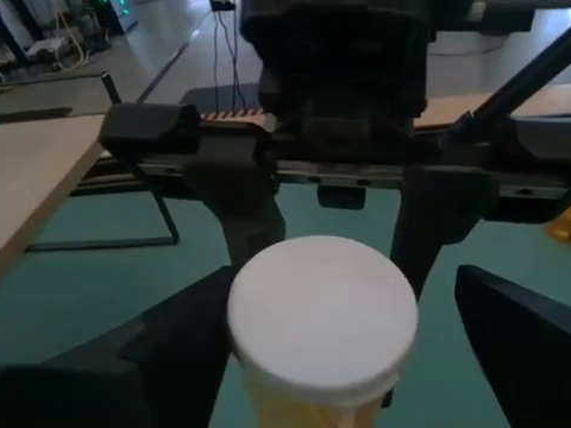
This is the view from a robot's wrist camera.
Prompt: The surface at <157, 33> is how far from the camera, in centimeters?
Response: 424.8 cm

Prompt: Compute the depth of the surface at <289, 131> in camera coordinates. Use centimeters.
Response: 14.1 cm

Prompt: What's the distance to the surface at <259, 285> from the camera position, in centimeters?
Response: 8.7 cm

Prompt: Compute the depth of the surface at <206, 233> in camera coordinates. Use centimeters.
Response: 42.0 cm

